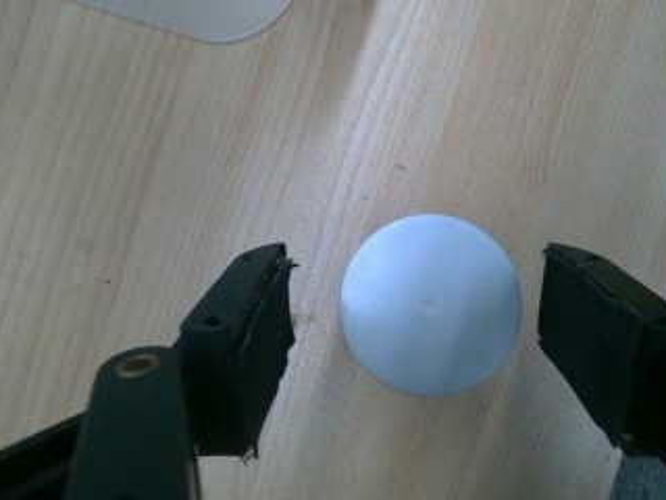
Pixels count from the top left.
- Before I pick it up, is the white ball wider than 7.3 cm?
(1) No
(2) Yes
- 1
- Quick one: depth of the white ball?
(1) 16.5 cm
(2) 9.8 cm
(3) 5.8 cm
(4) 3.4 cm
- 2
